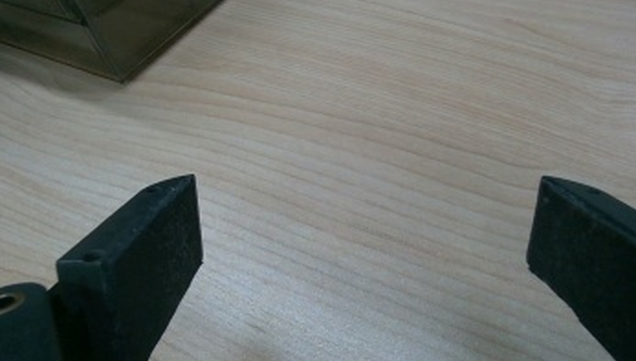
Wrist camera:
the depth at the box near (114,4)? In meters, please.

~0.178 m.

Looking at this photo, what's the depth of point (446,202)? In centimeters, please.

~14.4 cm.

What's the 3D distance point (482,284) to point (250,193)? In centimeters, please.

~8.8 cm.

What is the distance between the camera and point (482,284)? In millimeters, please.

~125 mm.

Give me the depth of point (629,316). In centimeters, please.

~6.8 cm.

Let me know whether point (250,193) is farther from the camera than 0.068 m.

Yep.

